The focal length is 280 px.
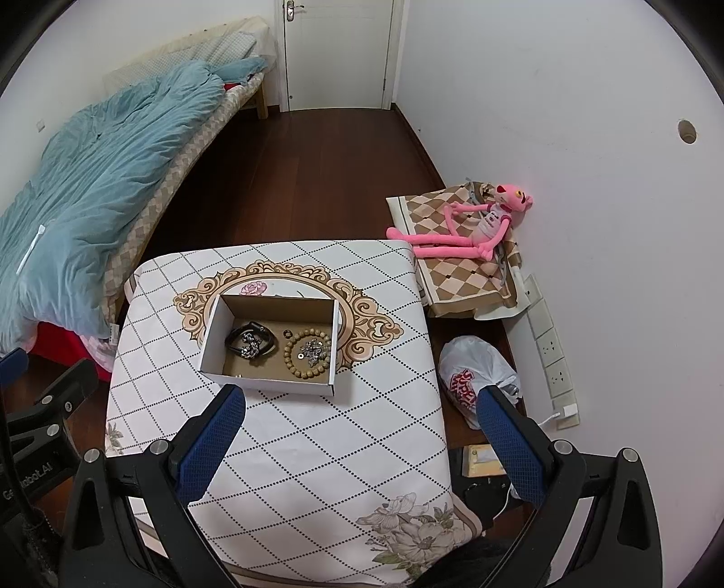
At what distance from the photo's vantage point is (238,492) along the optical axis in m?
0.300

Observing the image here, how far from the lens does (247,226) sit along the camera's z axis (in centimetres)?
115.5

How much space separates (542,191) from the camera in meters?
0.595

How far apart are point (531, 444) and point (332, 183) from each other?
1450 mm

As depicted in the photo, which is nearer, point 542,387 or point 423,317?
point 423,317

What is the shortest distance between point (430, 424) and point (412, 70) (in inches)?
80.88

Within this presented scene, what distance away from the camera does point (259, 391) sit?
0.379 metres

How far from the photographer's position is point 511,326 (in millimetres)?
822

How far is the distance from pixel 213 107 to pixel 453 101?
1085mm

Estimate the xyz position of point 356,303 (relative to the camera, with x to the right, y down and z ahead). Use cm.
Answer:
(-0.5, -0.8, 46.5)

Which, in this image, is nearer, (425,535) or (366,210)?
(425,535)

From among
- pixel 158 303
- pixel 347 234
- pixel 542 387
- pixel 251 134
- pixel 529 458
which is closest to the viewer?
pixel 529 458

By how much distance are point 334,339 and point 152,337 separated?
349 mm

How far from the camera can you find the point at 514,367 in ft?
2.622

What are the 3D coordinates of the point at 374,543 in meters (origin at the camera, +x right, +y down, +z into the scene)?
(0.021, 0.319, 0.277)

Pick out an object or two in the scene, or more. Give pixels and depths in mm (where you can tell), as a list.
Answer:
- patterned table (317, 452): 342 mm
- blue duvet (91, 181)
- small dark ring (286, 334)
- silver chain (251, 342)
- shallow cardboard box (267, 382): 329 mm
- pink plush toy (492, 223): 736 mm

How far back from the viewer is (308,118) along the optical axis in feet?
5.914

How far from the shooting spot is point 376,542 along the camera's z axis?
279 mm
